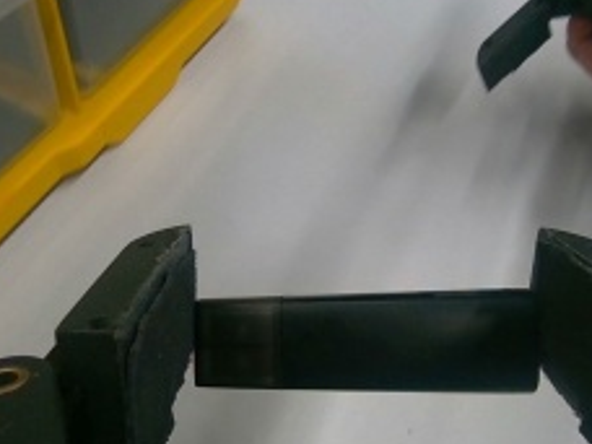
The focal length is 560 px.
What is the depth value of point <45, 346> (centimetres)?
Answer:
around 20.4 cm
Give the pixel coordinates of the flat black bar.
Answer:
<367, 341>
